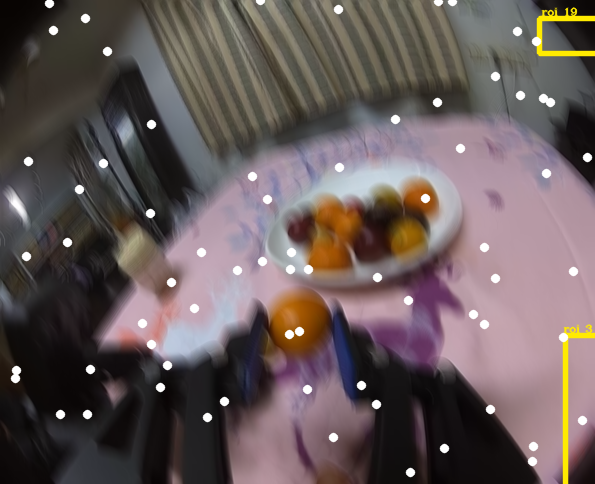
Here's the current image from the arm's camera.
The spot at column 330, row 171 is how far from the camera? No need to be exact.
18 inches
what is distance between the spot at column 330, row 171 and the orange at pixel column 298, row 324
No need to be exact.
16 inches
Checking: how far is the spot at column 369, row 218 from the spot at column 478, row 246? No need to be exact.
5 inches
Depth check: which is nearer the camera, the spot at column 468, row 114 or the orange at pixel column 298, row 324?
The orange at pixel column 298, row 324
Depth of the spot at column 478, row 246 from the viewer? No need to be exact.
7 inches
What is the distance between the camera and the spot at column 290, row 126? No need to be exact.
42 inches
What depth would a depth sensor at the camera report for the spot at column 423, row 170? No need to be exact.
11 inches
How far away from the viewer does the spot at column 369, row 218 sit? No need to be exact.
8 inches
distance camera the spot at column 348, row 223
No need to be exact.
10 inches
